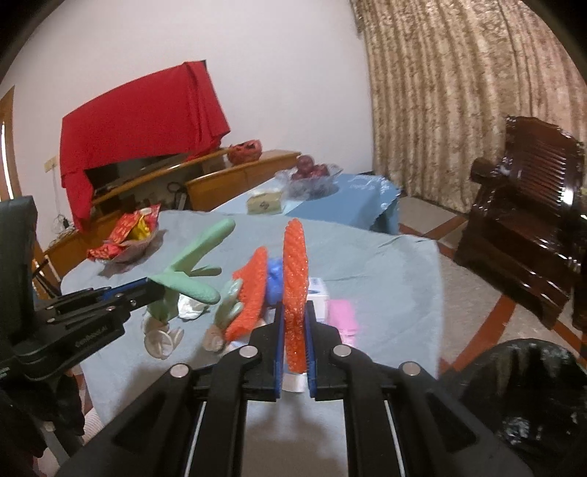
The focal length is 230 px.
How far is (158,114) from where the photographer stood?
1.053 meters

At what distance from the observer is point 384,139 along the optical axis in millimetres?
2162

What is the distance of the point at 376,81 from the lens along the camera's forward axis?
73.56 inches

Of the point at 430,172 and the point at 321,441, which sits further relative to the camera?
the point at 430,172

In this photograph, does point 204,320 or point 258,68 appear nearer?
point 204,320

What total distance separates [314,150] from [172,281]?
2.135 m

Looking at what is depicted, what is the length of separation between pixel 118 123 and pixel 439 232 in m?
2.364

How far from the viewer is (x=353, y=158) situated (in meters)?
2.276

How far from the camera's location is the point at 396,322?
301mm

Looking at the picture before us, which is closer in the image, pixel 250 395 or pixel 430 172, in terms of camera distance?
pixel 250 395

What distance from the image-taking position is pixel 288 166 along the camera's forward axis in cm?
153.0

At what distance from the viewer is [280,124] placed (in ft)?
5.783

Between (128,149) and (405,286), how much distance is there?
161.1cm

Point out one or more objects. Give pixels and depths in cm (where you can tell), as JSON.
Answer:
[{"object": "orange foam net", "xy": [295, 290]}, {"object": "small white box", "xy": [317, 294], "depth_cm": 25.7}, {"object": "black bin bag", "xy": [525, 396]}, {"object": "pink sheet", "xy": [343, 316], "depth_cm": 30.7}, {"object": "blue wad", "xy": [275, 279], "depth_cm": 36.1}]

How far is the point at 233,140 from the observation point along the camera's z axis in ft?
5.343

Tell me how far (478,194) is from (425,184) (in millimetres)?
1107

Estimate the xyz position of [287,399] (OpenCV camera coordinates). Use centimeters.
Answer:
(-0.7, 18.2, 23.2)

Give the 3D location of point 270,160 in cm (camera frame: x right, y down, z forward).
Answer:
(-16.1, -61.4, 145.6)
